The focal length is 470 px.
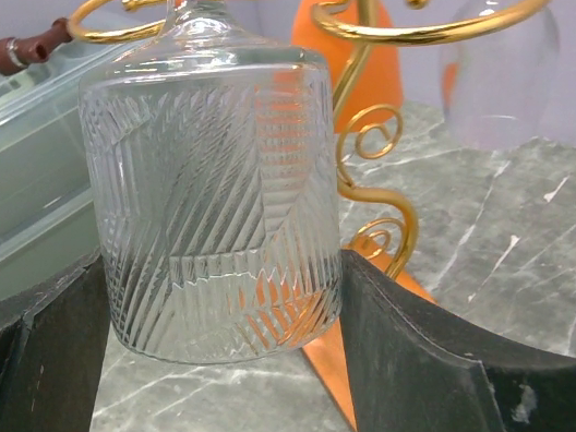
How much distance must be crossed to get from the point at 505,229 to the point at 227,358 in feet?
1.465

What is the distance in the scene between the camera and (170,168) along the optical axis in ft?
0.342

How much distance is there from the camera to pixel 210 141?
104 millimetres

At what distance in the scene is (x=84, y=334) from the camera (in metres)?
0.112

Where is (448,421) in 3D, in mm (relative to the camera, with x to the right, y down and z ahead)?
(23, 29, 70)

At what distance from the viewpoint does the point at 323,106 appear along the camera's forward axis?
11.9 cm

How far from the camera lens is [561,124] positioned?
559 mm

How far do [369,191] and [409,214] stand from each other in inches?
1.66

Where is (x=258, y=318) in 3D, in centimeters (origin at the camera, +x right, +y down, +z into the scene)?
(-0.7, 2.4, 11.2)

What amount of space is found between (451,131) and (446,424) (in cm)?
57.8

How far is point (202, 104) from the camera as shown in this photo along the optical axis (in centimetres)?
10.2

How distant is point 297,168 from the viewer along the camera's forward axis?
0.113m

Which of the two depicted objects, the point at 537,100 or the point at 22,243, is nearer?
the point at 22,243

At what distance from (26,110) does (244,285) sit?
401 millimetres

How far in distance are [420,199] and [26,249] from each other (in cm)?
41.9

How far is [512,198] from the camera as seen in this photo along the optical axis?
0.520 m

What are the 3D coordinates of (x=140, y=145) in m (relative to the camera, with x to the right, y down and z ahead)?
(-0.034, -0.016, 0.104)

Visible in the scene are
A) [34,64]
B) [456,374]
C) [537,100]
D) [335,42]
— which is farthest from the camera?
[537,100]

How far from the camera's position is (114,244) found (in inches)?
4.54

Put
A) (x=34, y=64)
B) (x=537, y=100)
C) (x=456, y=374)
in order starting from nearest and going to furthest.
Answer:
(x=456, y=374) → (x=34, y=64) → (x=537, y=100)

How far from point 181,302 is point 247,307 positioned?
0.015m

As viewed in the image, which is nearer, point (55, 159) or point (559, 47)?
point (55, 159)

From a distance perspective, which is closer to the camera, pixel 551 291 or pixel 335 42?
pixel 335 42
